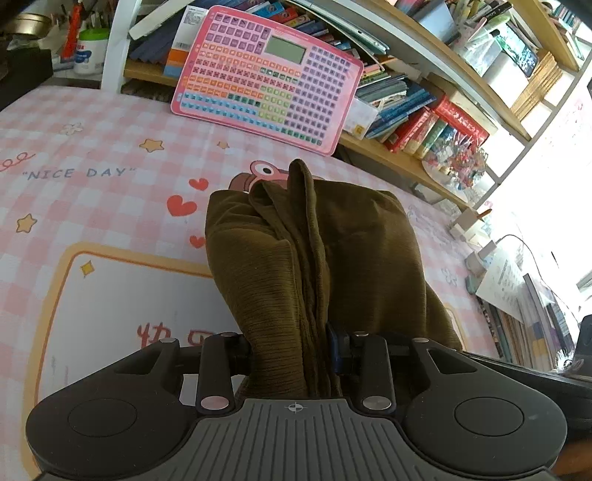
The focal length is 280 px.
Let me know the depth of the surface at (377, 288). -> roughly 14.2 cm
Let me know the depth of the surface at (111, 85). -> roughly 35.3 cm
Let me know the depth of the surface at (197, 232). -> roughly 26.7 cm
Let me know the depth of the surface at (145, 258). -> roughly 22.2 cm
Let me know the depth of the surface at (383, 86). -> roughly 49.5 cm
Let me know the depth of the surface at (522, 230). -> roughly 85.3 cm
